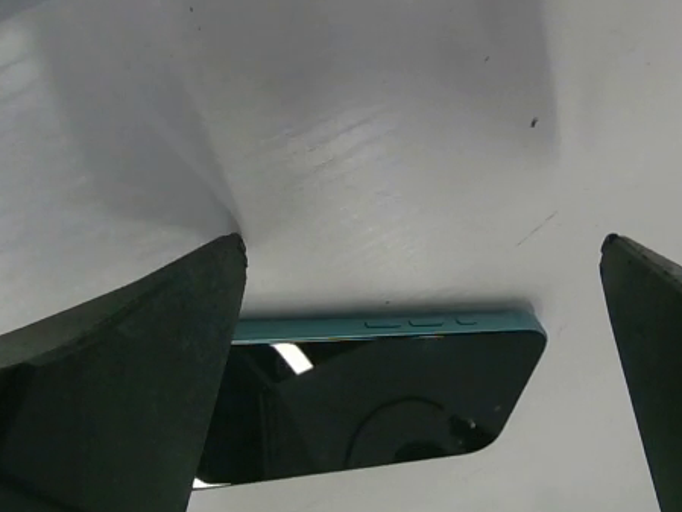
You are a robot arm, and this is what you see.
Q1. How far do the fingertips need to slide left or right to match up with the phone?
A: left 2.6cm B: right 2.6cm
A1. A

